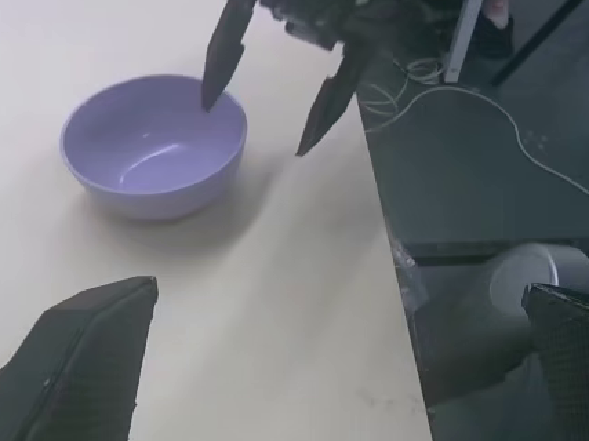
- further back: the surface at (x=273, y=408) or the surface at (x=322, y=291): the surface at (x=322, y=291)
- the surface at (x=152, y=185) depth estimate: 16.0 in
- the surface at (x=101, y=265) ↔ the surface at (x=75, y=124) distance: 4.1 in
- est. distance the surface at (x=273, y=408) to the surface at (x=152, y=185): 7.7 in
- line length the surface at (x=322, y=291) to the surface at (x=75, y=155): 7.7 in
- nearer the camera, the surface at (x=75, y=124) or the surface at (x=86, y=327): the surface at (x=86, y=327)
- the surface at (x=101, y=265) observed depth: 14.1 in
